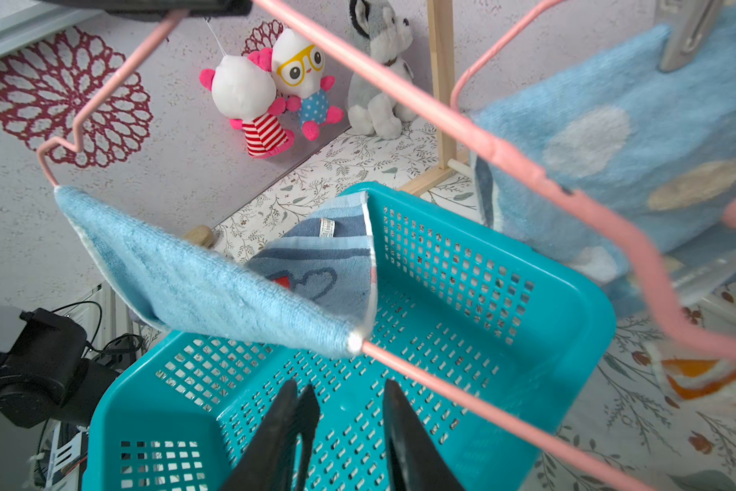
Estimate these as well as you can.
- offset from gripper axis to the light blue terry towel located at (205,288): left: 94 mm, then down: 23 mm
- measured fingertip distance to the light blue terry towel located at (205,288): 132 mm
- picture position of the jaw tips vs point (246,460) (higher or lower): higher
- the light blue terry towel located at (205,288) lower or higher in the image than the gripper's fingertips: higher
